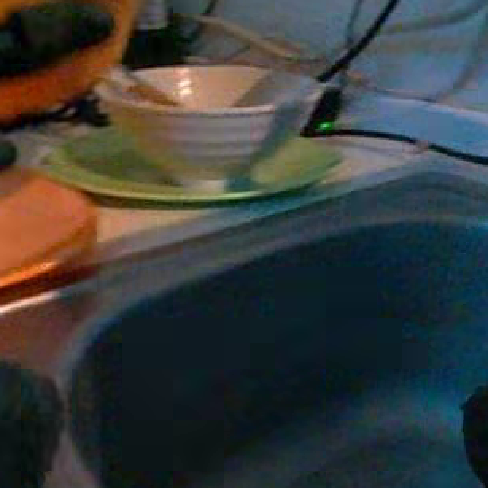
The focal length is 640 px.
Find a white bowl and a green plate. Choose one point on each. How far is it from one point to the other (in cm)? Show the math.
White bowl: pixel (204, 143), depth: about 40.9 cm
Green plate: pixel (99, 161), depth: about 49.6 cm
Gap in the image plane: about 8.5 cm
Depth gap = 49.6 - 40.9 = 8.7 cm
Total distance = sqrt(gap in the image plane^2 + depth gap^2) = sqrt(8.5^2 + 8.7^2) = 12.2 cm
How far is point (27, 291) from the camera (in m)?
0.316
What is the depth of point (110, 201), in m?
0.438
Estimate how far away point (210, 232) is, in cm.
39.3
